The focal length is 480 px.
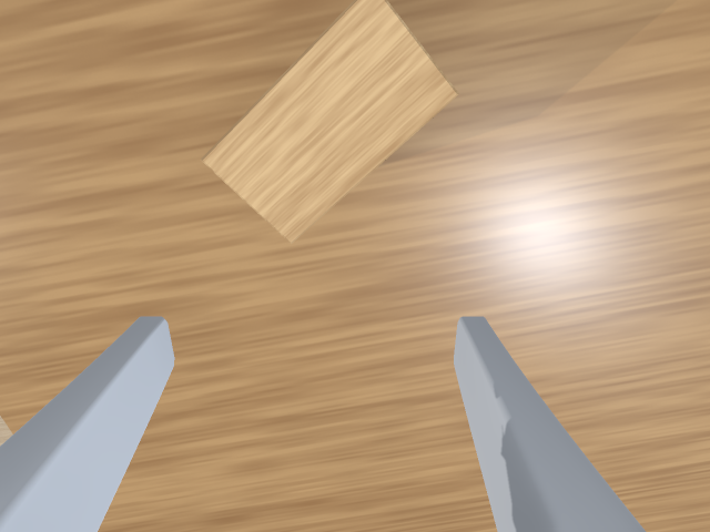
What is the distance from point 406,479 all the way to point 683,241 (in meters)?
0.235

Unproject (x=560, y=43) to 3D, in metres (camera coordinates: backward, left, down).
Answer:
(-0.224, -0.095, -0.103)

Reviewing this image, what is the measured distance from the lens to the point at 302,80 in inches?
6.40

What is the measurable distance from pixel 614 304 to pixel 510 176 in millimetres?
107

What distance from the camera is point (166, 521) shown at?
0.357 meters

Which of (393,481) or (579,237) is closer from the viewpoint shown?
(579,237)

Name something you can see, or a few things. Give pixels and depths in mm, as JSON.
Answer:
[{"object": "block", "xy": [331, 118], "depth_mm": 168}]

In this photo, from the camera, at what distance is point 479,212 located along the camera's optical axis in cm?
25.9

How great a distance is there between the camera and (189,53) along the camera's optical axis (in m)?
0.220

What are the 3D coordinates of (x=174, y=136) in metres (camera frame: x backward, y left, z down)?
(-0.236, 0.088, -0.063)

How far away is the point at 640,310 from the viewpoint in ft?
0.954

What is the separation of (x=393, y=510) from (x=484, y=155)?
26.8 centimetres

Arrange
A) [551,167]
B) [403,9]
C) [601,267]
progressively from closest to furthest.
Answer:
1. [403,9]
2. [551,167]
3. [601,267]

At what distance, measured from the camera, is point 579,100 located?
235mm

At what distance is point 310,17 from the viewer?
0.215 m

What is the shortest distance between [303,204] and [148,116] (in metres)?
0.105

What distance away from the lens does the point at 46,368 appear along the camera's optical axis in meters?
0.293

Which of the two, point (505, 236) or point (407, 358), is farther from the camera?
point (407, 358)
